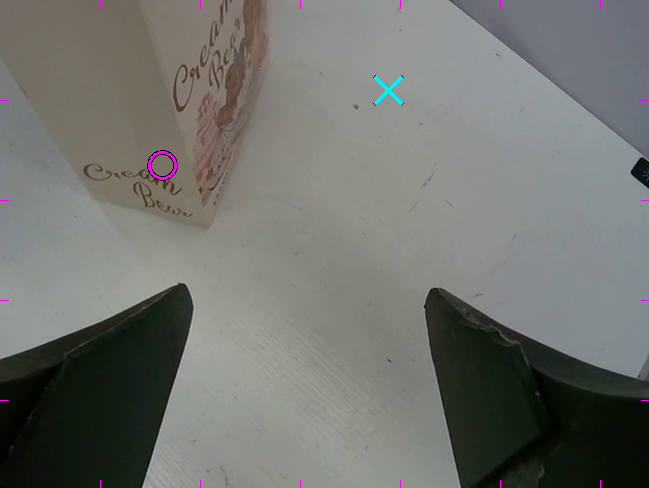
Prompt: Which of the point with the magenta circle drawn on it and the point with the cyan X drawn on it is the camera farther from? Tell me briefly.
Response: The point with the cyan X drawn on it is further away.

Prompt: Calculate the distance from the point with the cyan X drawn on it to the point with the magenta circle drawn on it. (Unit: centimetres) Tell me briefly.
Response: It's about 28.4cm.

